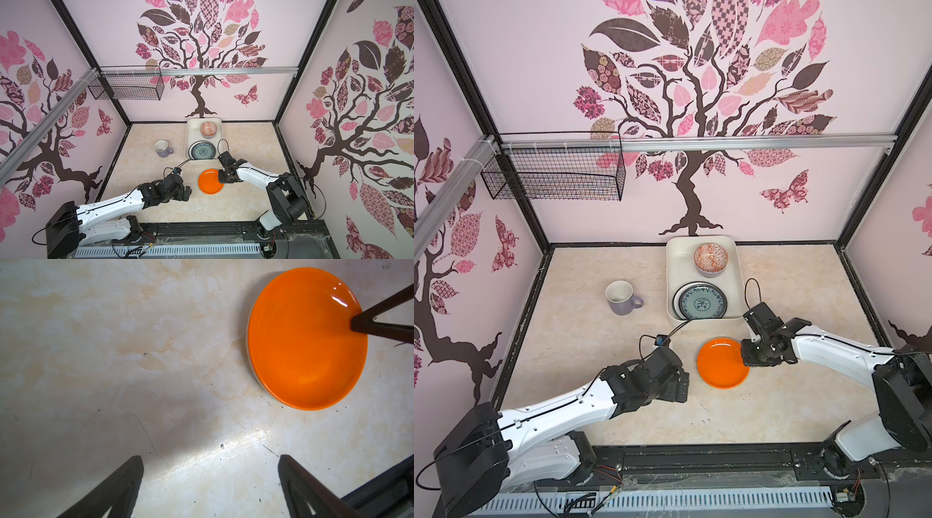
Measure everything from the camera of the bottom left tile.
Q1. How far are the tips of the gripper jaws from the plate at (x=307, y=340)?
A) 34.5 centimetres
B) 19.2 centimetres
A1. B

